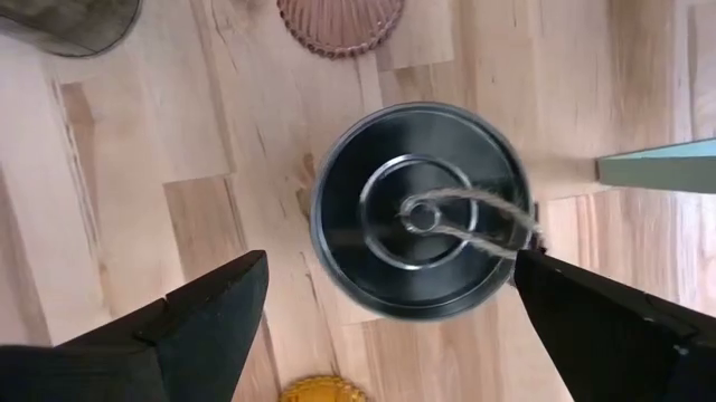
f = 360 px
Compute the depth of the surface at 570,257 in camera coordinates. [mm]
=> 218 millimeters.
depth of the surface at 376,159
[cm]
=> 11.7 centimeters.
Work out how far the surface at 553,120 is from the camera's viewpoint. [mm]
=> 208 millimeters.
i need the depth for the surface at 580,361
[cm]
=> 8.1 centimeters.
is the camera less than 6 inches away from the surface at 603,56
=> No.
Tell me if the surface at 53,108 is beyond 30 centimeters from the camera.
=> No.
